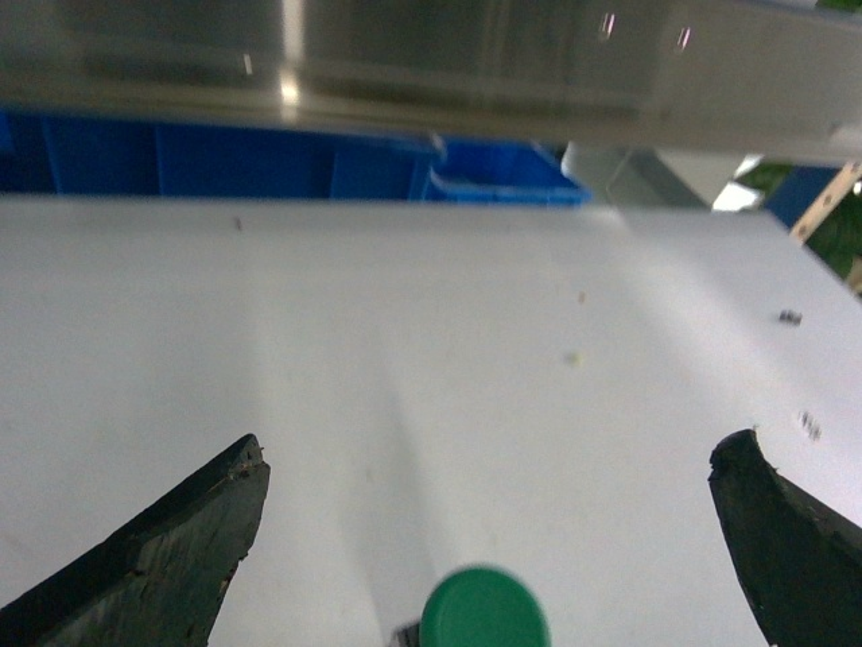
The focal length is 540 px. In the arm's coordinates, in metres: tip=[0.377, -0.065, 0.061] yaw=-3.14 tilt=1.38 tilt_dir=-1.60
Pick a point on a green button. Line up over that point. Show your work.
Green button: at (485, 613)
Where the gripper would land: (417, 623)
Gap right in the image ≈ 0.021 m
Gap up in the image ≈ 0.005 m
Image right, in the arm's axes = (cos(yaw), sin(yaw)) = (cos(-3.14), sin(-3.14)) = (-1.000, -0.002)
Image up, in the arm's axes = (-sin(yaw), cos(yaw)) = (0.002, -1.000)
Move = gap right · image right + gap up · image up = 0.021 · (-1.000, -0.002) + 0.005 · (0.002, -1.000) = (-0.021, -0.005) m
Target = tip + move = (0.377, -0.065) + (-0.021, -0.005) = (0.356, -0.070) m
Length of the move = √((-0.021)² + (-0.005)²) = 0.022 m
Lined up before moving (within 0.02 m)? 0.022 ≥ 0.02, so no
